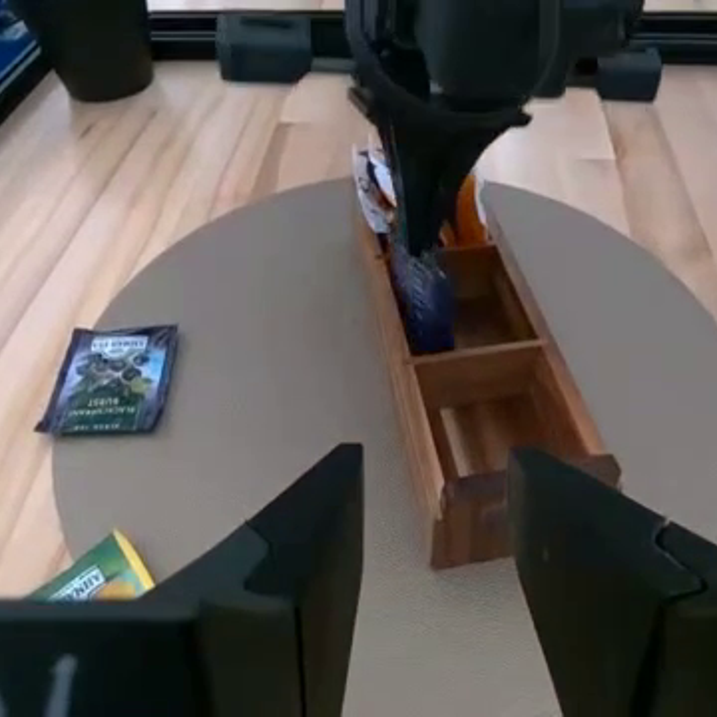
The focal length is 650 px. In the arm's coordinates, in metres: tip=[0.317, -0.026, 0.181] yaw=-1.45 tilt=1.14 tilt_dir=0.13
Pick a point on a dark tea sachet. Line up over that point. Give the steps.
Dark tea sachet: pixel (116, 369)
Spot straight below the gripper: below the picture
Offset right in the picture ≈ -0.162 m
Offset up in the picture ≈ 0.191 m
Picture right, in the arm's axes = (cos(yaw), sin(yaw)) = (cos(-1.45), sin(-1.45)) = (0.121, -0.993)
Picture up, in the arm's axes = (-sin(yaw), cos(yaw)) = (0.993, 0.121)
Move = offset right * picture right + offset up * picture up = -0.162 * (0.121, -0.993) + 0.191 * (0.993, 0.121) = (0.170, 0.184) m
New position = tip + move = (0.317, -0.026) + (0.170, 0.184) = (0.487, 0.158) m
Length of the move = sqrt(0.170^2 + 0.184^2) = 0.251 m
Already lined up (within 0.02 m)? 0.251 >= 0.02, so no
